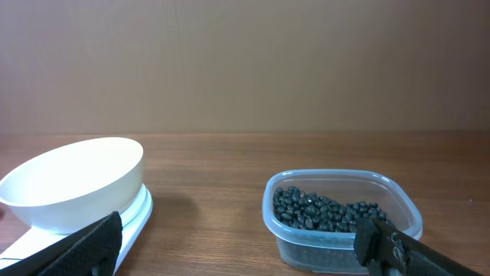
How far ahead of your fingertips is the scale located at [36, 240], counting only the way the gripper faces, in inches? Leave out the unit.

6.3

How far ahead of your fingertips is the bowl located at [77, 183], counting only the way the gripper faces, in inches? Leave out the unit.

9.1

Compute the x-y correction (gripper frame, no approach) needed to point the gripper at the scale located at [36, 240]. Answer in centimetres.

left: 26.6, down: 18.1

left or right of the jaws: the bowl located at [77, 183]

left

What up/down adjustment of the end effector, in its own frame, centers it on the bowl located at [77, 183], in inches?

down: 5.7

